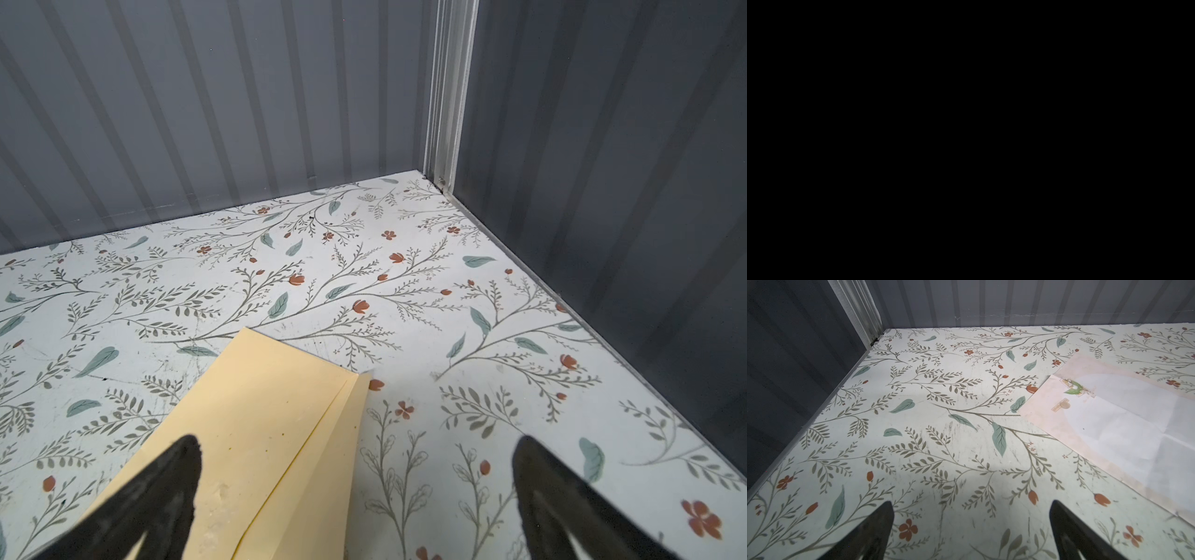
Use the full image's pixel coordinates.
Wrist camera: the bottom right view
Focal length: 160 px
Depth-wise, along the approach, the letter near (1125, 430) lies in front of the fingers by 8.5 cm.
Relative to my fingers, the letter near (1125, 430) is on my right.
